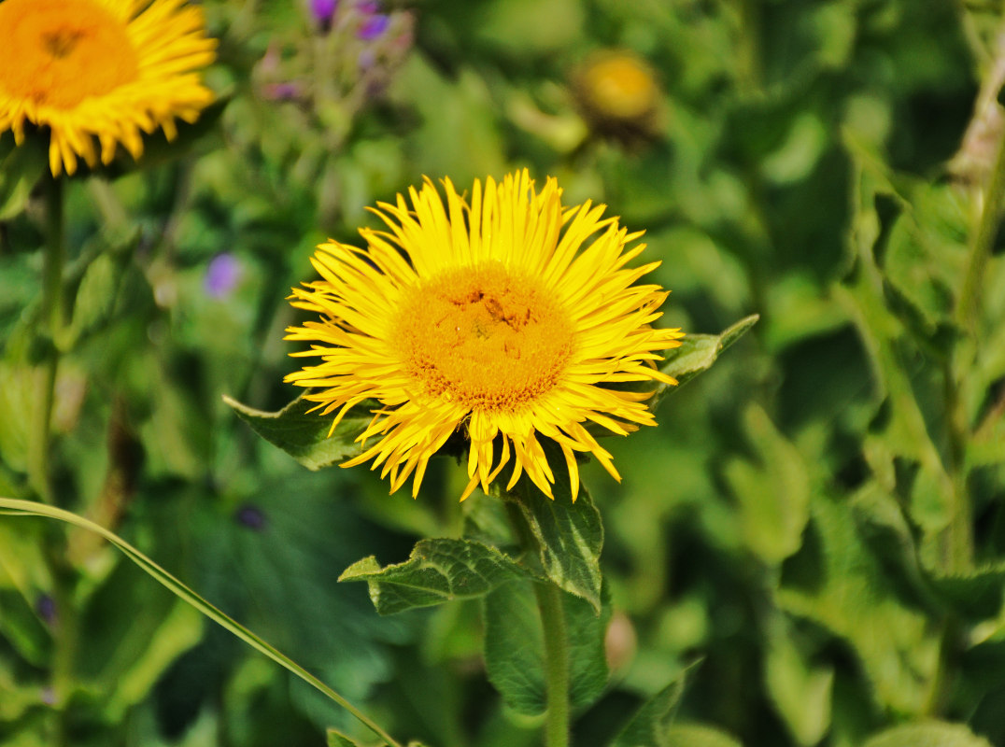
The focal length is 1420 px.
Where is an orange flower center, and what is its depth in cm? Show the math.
Pixel: (483, 337)
Edge pixels: (396, 329), (571, 347)
Apparent size = sqrt((571 - 396)**2 + (347 - 329)**2) = 176 px
Real size ~ 3.4 cm
Distance = focal length * real size / apparent size = 1420 * 3.4 / 176 = 27.4 cm
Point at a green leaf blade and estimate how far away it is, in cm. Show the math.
Pixel: (435, 575)
Edge pixels: (339, 579), (526, 569)
Apparent size = sqrt((526 - 339)**2 + (579 - 569)**2) = 187 px
Real size ~ 3.4 cm
Distance = focal length * real size / apparent size = 1420 * 3.4 / 187 = 25.8 cm
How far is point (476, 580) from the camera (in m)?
0.262
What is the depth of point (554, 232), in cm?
28.4
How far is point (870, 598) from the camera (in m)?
0.369
